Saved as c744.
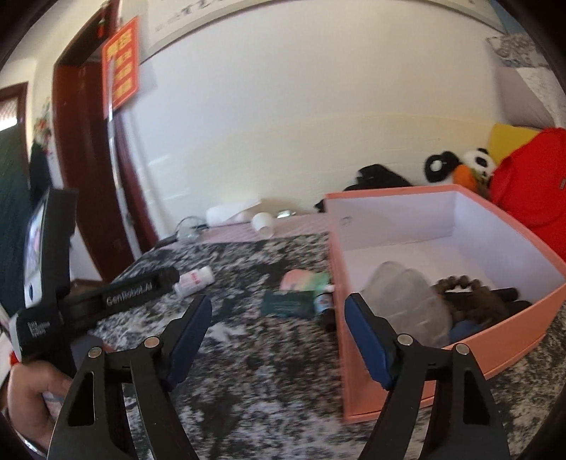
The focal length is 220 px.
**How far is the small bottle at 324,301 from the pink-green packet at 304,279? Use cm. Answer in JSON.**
{"answer_cm": 7.5}

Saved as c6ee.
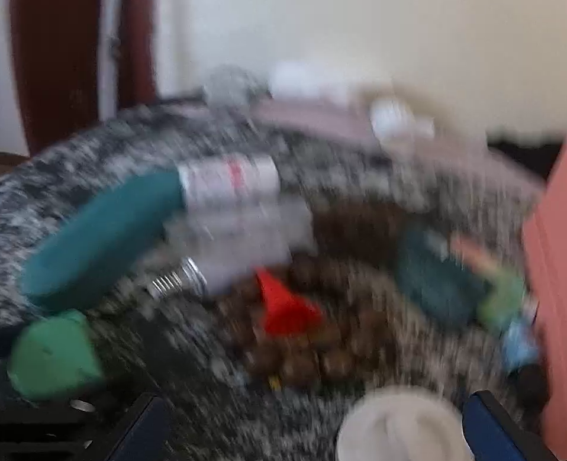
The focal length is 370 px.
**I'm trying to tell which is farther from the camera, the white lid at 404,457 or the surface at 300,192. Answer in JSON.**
{"answer": "surface at 300,192"}

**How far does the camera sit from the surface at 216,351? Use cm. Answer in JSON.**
{"answer_cm": 19.5}

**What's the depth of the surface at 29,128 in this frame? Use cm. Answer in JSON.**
{"answer_cm": 138.4}

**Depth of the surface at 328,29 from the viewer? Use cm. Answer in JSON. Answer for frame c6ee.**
{"answer_cm": 58.8}

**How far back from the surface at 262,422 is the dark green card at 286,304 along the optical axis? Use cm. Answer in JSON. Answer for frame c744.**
{"answer_cm": 16.3}

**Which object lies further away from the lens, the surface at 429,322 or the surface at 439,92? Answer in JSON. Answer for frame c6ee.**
{"answer": "surface at 439,92"}

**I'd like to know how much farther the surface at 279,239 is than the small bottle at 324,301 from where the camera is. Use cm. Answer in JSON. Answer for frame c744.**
{"answer_cm": 23.3}

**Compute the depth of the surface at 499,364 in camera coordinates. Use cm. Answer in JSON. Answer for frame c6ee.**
{"answer_cm": 18.6}

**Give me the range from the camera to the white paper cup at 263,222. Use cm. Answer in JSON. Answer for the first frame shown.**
{"answer_cm": 55.7}

